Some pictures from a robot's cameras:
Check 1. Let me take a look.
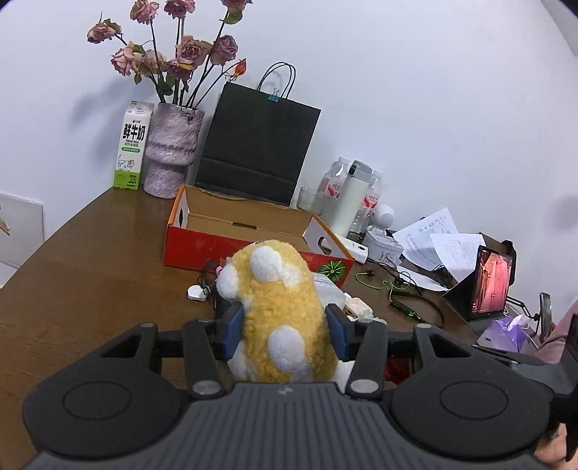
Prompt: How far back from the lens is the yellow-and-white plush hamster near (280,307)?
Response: 13.4 cm.

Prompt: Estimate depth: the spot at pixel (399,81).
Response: 70.1 cm.

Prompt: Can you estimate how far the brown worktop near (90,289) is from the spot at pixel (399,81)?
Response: 94.2 cm.

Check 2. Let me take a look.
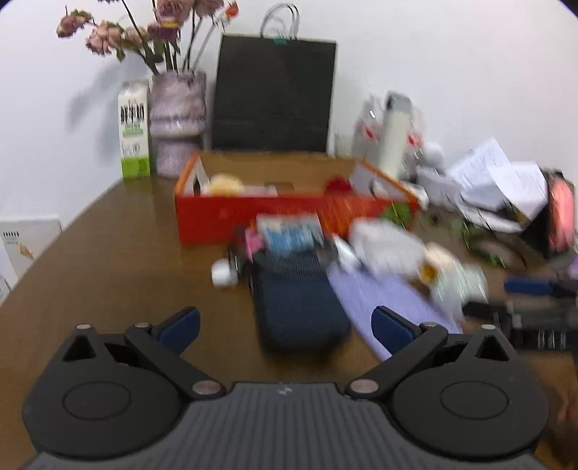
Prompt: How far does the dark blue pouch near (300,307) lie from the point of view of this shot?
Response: 21.3 cm.

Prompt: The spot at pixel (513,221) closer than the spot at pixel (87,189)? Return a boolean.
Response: True

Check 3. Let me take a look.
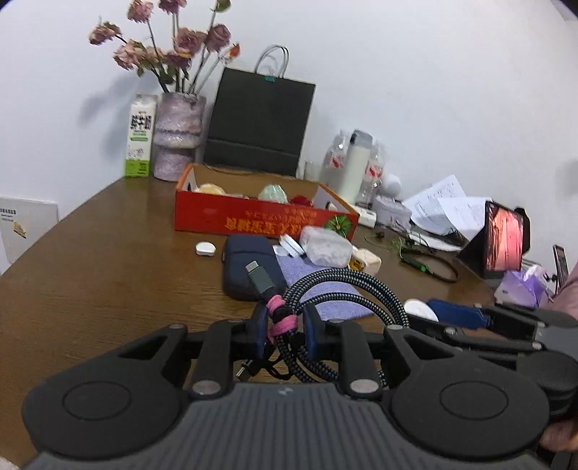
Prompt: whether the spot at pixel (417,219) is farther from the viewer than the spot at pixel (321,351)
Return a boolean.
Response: True

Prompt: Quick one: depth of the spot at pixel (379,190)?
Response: 86.3 cm.

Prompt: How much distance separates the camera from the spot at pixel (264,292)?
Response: 14.6 cm.

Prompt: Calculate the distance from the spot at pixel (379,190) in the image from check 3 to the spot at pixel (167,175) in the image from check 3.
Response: 66.2 cm.

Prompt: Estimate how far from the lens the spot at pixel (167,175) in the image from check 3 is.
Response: 66.2 cm.

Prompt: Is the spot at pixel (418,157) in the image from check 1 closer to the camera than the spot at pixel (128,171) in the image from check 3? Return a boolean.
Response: False

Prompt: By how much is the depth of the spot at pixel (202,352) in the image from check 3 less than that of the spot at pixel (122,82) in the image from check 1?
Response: 49.4 cm.

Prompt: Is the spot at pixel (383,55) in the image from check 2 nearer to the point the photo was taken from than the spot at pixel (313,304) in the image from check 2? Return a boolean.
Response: False

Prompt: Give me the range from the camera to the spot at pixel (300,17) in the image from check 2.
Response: 49.7 cm.

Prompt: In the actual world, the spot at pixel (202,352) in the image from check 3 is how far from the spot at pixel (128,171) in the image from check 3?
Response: 73.8 cm.

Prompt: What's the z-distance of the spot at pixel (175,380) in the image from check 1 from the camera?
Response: 22.7 cm.

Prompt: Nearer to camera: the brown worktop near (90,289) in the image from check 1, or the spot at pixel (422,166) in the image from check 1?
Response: The brown worktop near (90,289) in the image from check 1.

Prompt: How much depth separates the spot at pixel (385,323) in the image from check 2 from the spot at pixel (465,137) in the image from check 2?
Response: 56.5 cm.

